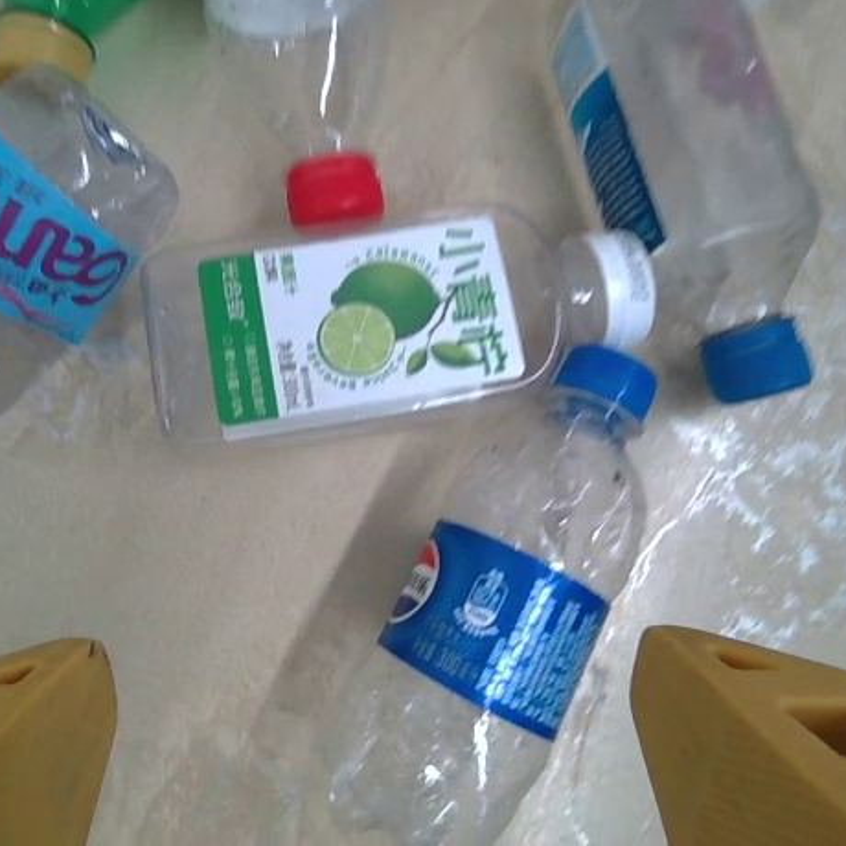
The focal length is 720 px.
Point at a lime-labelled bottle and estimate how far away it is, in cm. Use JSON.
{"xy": [284, 335], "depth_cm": 21.6}
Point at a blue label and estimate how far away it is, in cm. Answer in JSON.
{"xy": [488, 620], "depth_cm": 19.2}
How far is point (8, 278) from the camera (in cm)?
19.8
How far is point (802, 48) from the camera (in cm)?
28.7
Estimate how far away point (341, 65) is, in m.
0.233
